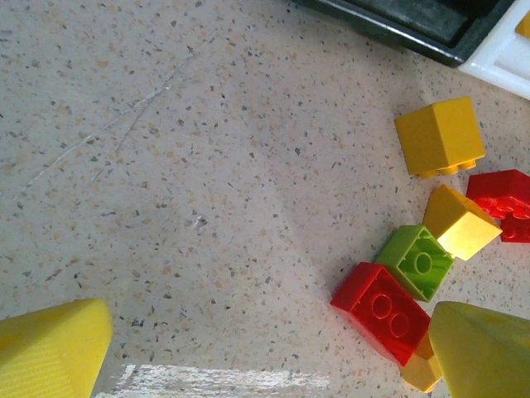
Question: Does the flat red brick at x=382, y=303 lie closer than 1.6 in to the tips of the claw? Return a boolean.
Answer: False

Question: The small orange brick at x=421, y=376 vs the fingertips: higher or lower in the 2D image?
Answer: Lower

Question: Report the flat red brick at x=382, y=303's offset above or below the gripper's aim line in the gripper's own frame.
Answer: Down by 5.6 cm

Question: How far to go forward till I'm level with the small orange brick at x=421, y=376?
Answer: Approximately 4.8 cm

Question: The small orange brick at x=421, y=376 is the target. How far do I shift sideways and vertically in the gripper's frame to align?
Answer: Right by 8.5 cm and down by 9.7 cm

